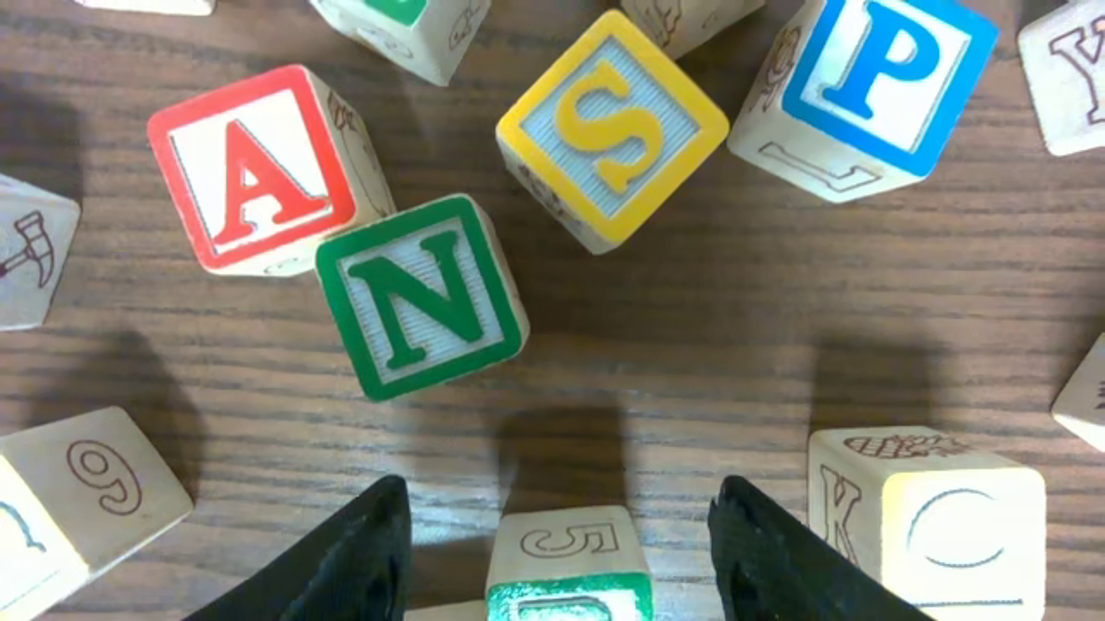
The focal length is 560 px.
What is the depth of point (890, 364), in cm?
12.5
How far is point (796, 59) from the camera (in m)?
0.095
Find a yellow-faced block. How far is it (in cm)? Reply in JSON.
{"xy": [941, 520], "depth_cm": 9.8}
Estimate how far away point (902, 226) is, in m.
0.124
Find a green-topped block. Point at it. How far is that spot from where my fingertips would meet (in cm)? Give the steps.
Where the fingertips would meet: at (551, 509), depth ≈ 9.5 cm
Green-topped block: at (570, 566), depth ≈ 10.3 cm
Ahead = object depth - fingertip depth = 10.3 - 9.5 = 0.8 cm
Right of the fingertips ≈ 0.4 cm
Down from the fingertips ≈ 1.3 cm
Straight-line distance = sqrt(ahead^2 + right^2 + down^2) = sqrt(0.8^2 + 0.4^2 + 1.3^2) = 1.6 cm
